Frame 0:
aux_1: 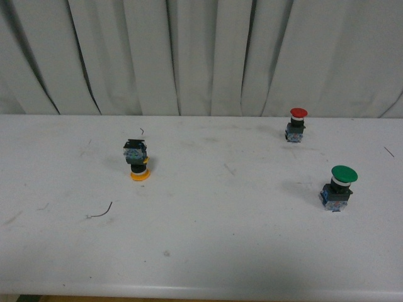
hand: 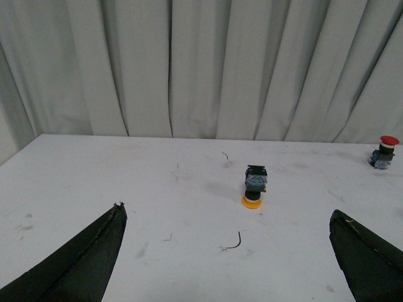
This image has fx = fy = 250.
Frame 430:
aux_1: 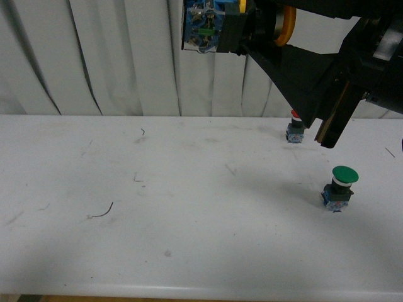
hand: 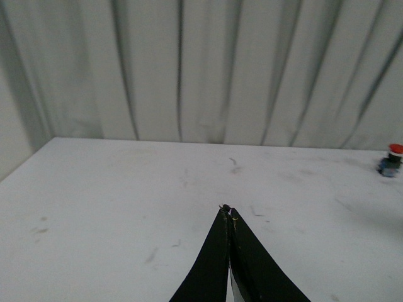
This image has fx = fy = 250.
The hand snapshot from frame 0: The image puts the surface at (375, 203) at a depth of 49.7 centimetres.
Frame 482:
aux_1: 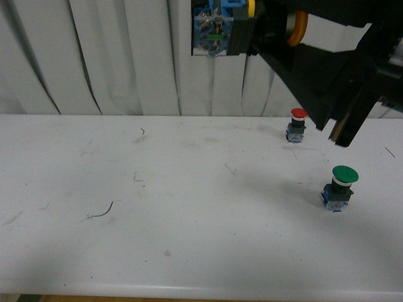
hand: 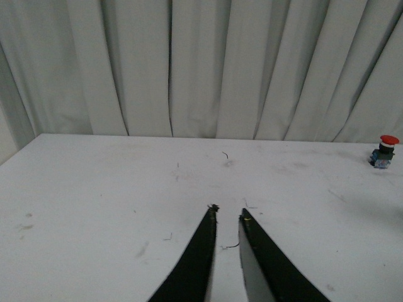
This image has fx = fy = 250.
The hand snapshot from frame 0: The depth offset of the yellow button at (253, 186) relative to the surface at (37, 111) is -20.1 centimetres.
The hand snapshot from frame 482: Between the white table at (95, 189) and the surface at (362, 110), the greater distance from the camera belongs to the surface at (362, 110).
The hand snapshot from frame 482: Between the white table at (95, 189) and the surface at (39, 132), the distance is 32.3 centimetres.
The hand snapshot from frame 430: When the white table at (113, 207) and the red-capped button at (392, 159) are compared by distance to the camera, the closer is the white table.
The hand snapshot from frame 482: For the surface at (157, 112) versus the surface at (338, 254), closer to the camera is the surface at (338, 254).
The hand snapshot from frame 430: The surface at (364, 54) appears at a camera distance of 54.0 centimetres.
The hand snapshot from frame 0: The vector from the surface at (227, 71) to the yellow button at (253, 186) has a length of 27.5 centimetres.
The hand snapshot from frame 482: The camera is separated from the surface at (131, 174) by 54.6 centimetres.
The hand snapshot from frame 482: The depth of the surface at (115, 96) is 61.4 centimetres.
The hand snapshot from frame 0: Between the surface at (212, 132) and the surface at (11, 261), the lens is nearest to the surface at (11, 261).
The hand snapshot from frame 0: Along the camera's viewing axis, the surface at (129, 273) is 34.7 centimetres out.
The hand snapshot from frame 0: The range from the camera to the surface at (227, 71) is 56.7 centimetres.
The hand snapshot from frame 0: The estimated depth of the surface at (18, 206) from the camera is 45.2 centimetres.
